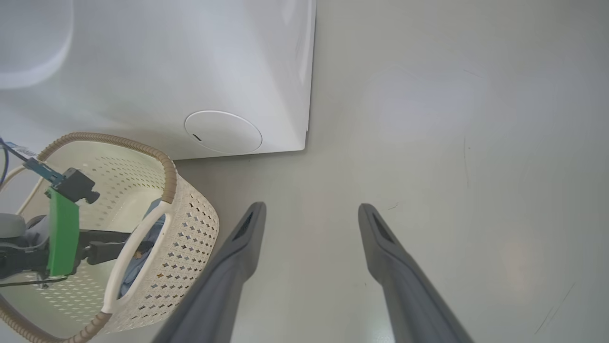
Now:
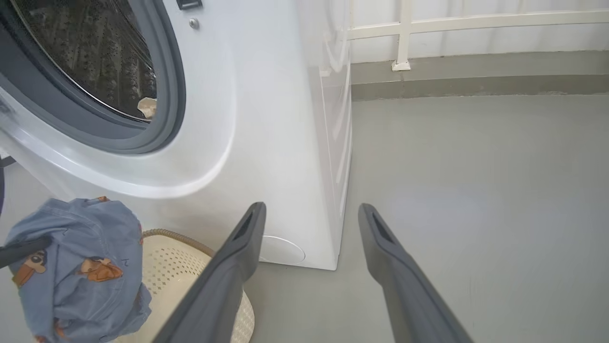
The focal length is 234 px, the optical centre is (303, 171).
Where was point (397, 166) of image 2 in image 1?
[373, 27]
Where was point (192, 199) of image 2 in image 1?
[78, 76]
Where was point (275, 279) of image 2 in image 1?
[237, 174]
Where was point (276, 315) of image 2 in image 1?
[241, 208]
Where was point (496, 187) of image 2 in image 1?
[492, 31]
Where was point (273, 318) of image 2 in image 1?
[239, 212]
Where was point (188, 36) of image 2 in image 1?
out of view
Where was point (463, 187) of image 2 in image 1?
[452, 37]
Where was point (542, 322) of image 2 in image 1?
[543, 167]
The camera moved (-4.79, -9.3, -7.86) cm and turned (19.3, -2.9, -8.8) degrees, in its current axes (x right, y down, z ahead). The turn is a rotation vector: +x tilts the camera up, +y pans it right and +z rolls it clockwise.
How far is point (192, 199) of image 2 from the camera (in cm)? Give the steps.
Match in image 1: (78, 76)
Lens distortion: too large to triangulate
Estimated depth ≈ 35.5 cm
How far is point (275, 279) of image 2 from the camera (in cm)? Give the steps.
Match in image 1: (237, 174)
Lens distortion: small
Corrected for the turn = (237, 174) rotated by (-19.3, 2.9, 8.8) degrees = (240, 245)
Shift in x = 240 - 275 = -35 px
Pixels from centre = 240 - 303 = -63 px
Depth = (focal length · move right - pixels from centre · move ahead) / shift = (234 · (-4.79) - (-63) · (-7.86)) / (-35) = (-1120.86 - 495.18) / (-35) = -1616.04 / (-35) = 46.2 cm
